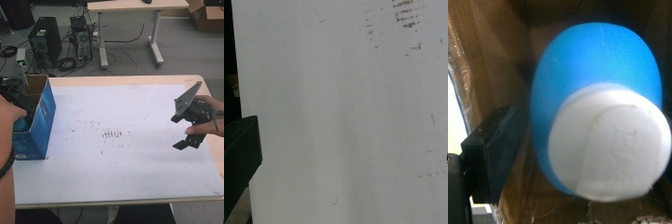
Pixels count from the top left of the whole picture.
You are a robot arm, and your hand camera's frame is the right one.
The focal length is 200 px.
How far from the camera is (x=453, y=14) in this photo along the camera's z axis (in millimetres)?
78

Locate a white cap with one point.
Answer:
(610, 142)

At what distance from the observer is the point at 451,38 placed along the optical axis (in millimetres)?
76

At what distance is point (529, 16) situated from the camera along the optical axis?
0.724 feet

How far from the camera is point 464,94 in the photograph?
8.3 centimetres

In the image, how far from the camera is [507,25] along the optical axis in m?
0.147

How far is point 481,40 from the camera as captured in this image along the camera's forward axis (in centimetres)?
10.1

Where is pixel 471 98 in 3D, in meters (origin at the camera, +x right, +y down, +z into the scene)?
(-0.037, -0.006, 0.086)

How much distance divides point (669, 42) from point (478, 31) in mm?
96

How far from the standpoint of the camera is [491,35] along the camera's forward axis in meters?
0.114

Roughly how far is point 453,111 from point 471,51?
0.209 meters

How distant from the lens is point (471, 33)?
0.091m

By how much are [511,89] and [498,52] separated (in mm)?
24

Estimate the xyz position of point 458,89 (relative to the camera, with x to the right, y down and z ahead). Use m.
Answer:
(-0.041, -0.009, 0.082)
